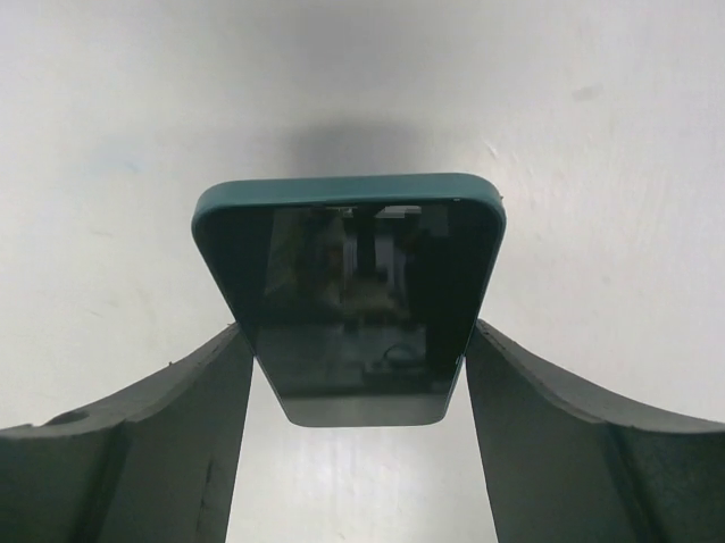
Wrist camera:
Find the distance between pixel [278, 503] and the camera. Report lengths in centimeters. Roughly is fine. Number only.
26
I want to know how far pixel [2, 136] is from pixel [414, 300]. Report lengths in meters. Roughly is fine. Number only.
0.20
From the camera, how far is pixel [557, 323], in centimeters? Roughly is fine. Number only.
22
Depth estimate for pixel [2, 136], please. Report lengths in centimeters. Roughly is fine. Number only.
20
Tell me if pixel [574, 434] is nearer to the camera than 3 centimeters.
Nope.
